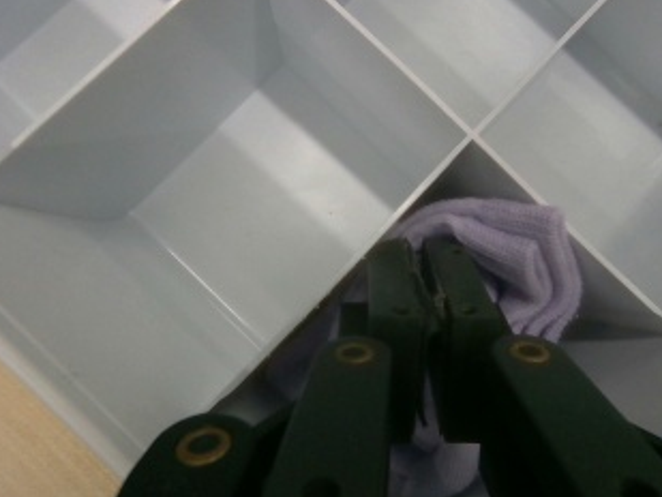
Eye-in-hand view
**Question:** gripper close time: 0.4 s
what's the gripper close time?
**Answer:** 0.4 s

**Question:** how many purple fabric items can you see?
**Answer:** just one

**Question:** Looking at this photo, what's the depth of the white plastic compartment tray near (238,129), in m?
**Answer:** approximately 0.147 m

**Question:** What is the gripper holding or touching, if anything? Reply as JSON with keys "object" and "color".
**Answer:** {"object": "folded knit fabric item", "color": "light purple"}

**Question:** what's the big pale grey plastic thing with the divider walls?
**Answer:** a compartment tray

